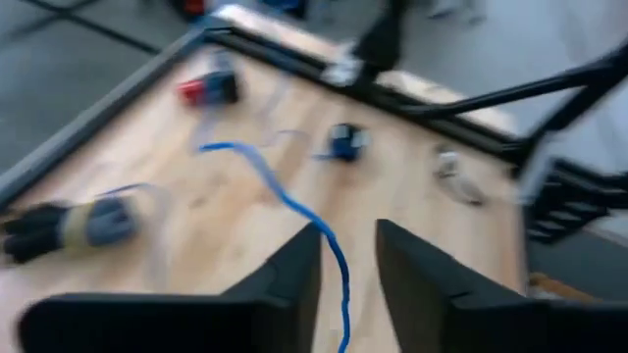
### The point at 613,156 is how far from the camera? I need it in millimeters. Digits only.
2062

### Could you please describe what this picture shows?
A blurry view past black gripper fingers shows a thin blue strand in front of a light wooden surface with a dark frame, with a few small dark, blue and red items and a dark bundle on it.

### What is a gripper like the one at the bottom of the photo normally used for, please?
Grasping and holding objects

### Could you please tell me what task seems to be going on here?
Possibly handling a blue wire or cord

